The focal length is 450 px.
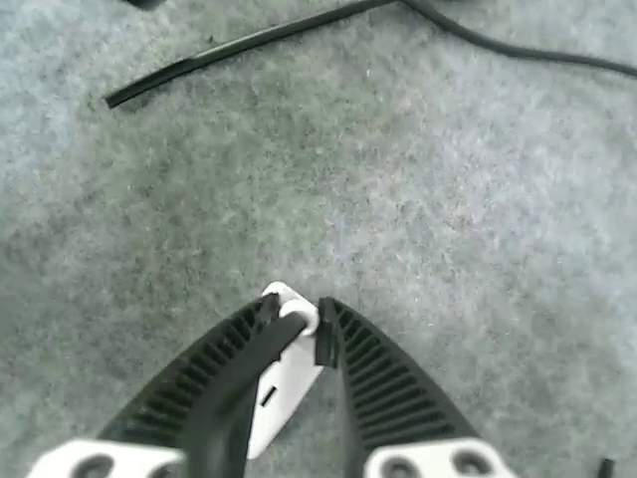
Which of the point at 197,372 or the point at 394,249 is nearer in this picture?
the point at 197,372

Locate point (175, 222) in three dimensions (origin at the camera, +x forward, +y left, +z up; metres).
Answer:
(0.165, 0.056, 0.006)

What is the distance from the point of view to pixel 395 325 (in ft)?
0.546

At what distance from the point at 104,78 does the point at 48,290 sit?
82mm

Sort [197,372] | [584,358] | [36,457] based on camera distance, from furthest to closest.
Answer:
[584,358], [36,457], [197,372]

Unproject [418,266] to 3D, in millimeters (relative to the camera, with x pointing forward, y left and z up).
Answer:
(172, -35, -10)

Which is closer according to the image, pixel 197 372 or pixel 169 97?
pixel 197 372

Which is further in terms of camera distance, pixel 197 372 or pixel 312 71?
pixel 312 71

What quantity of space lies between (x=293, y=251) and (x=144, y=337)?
0.059 meters

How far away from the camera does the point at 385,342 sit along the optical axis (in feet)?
0.348

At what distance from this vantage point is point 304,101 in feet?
0.593

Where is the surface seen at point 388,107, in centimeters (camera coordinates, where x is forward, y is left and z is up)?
(18.4, -2.5, 5.4)

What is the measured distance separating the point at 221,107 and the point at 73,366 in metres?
0.107

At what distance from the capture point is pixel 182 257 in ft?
0.534

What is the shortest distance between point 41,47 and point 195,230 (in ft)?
0.308

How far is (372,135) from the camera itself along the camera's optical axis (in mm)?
181

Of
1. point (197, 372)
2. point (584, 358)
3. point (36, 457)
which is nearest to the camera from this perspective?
point (197, 372)

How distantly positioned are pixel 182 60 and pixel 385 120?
3.31 inches

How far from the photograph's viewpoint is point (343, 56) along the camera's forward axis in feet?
0.612

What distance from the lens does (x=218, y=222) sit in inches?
6.58

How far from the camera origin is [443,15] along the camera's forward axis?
0.643ft

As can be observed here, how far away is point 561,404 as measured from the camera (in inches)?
6.54
